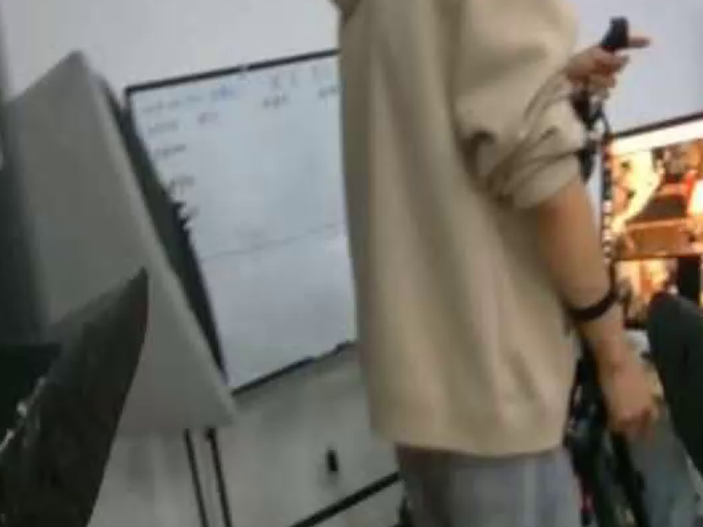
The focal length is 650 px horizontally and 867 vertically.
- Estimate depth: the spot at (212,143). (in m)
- about 2.56 metres
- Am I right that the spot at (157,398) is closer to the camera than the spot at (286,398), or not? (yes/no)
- yes
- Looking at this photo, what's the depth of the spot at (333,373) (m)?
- about 2.94 metres
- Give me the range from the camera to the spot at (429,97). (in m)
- about 0.94 metres
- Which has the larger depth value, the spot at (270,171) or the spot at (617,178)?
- the spot at (270,171)
